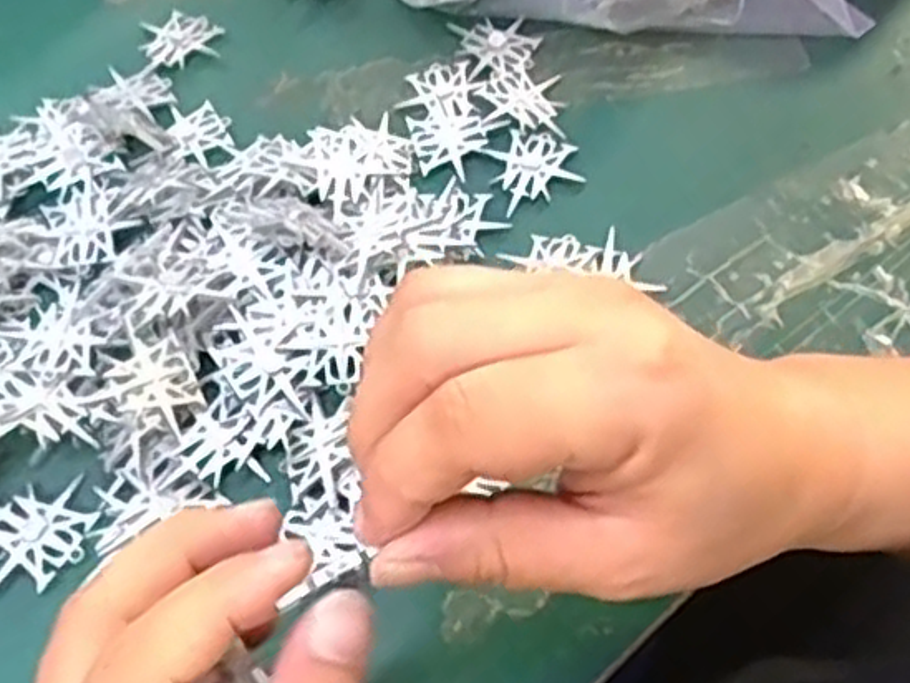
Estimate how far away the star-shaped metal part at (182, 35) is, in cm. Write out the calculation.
Endpoints: (144, 30), (224, 30)
Physical span ≈ 3.4 cm
Span in the image = 224 - 144 = 80 px
Focal length ≈ 1000 px
Depth = focal length * physical span / span in the image = 1000 * 3.4 / 80 = 42.5 cm
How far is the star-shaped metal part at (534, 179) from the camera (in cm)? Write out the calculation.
Endpoints: (494, 178), (577, 151)
Physical span ≈ 3.4 cm
Span in the image = sqrt((577 - 494)^2 + (178 - 151)^2) = 87 px
Depth = focal length * physical span / span in the image = 1000 * 3.4 / 87 = 39.1 cm
